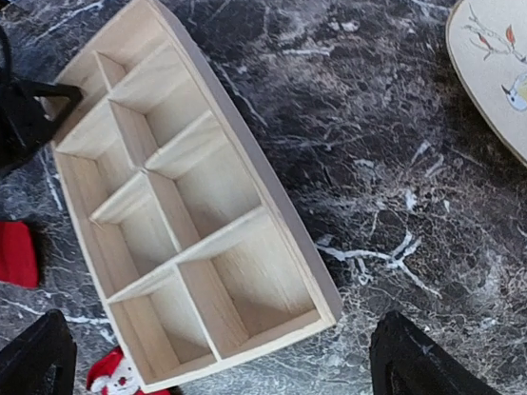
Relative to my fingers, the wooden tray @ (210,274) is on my left.
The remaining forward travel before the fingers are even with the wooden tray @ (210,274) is 13.0 cm.
